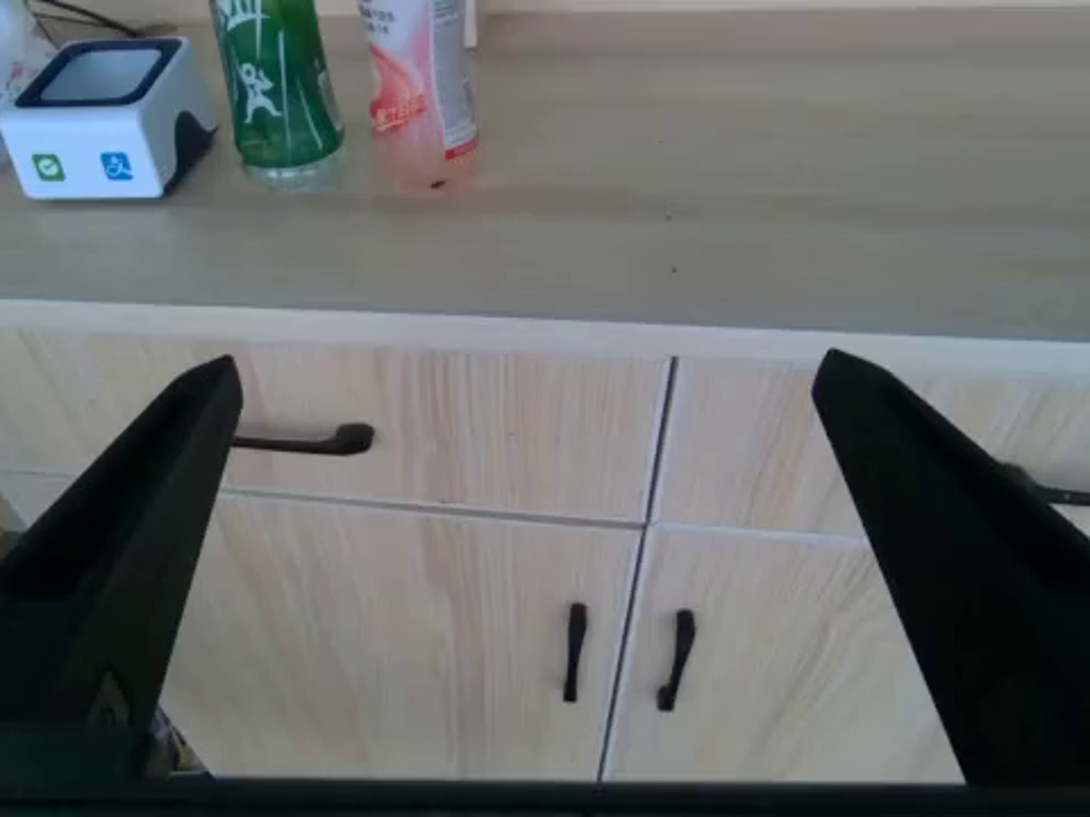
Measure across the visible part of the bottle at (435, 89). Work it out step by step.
True size ≈ 5.6 cm
Edges: (373, 96), (470, 86)
Apparent size = √((470 - 373)² + (96 - 86)²) = 98 px
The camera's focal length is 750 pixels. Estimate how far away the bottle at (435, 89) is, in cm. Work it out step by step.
Depth = focal length · true size / apparent size = 750 · 5.6 / 98 = 42.9 cm
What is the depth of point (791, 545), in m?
0.480
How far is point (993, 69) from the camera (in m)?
0.553
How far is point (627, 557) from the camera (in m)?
0.504
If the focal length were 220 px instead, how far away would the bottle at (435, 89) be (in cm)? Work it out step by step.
Depth = focal length · true size / apparent size = 220 · 5.6 / 98 = 12.6 cm
